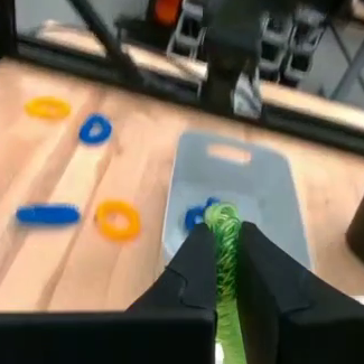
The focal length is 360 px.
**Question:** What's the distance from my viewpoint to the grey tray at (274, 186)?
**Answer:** 44.9 centimetres

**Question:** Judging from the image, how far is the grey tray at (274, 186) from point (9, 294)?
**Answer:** 31.2 centimetres

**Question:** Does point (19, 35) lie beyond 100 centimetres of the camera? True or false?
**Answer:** false

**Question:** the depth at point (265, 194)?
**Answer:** 46.8 centimetres

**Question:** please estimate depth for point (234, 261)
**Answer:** 9.1 centimetres

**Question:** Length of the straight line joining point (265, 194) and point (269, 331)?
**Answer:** 41.0 centimetres

